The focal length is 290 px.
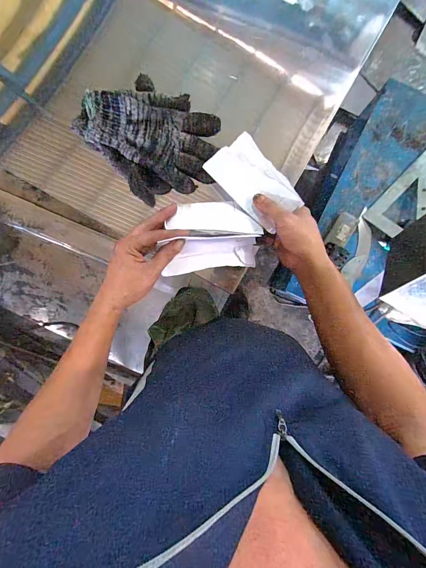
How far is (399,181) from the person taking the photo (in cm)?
90.2

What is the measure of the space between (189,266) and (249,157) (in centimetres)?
19.5

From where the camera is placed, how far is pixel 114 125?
45.4 cm

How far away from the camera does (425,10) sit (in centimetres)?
123.7

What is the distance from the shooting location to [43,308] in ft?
4.800

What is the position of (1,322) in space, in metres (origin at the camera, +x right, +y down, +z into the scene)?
(-1.106, 0.200, 1.526)

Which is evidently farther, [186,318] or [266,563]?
[186,318]

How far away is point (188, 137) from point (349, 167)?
2.186ft

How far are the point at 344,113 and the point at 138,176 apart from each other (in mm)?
1324

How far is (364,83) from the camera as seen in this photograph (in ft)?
4.300

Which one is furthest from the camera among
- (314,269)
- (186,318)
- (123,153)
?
(186,318)

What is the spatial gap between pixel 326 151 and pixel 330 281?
1.207 m

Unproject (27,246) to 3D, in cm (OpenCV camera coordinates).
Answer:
(-89.9, -17.9, 141.8)

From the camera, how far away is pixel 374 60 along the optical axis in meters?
1.305

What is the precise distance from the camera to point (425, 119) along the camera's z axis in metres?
0.883

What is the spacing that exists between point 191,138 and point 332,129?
3.961 ft

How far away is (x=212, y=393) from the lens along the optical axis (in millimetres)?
438

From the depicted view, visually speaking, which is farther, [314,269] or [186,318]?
[186,318]

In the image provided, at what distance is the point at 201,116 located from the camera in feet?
1.566

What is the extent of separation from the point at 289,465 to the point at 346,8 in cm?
69.7

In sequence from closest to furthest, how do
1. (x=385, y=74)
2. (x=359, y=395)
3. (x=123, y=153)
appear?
(x=359, y=395)
(x=123, y=153)
(x=385, y=74)

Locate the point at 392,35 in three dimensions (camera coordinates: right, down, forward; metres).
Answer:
(0.793, -1.095, 1.290)

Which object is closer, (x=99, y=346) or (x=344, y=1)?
(x=99, y=346)
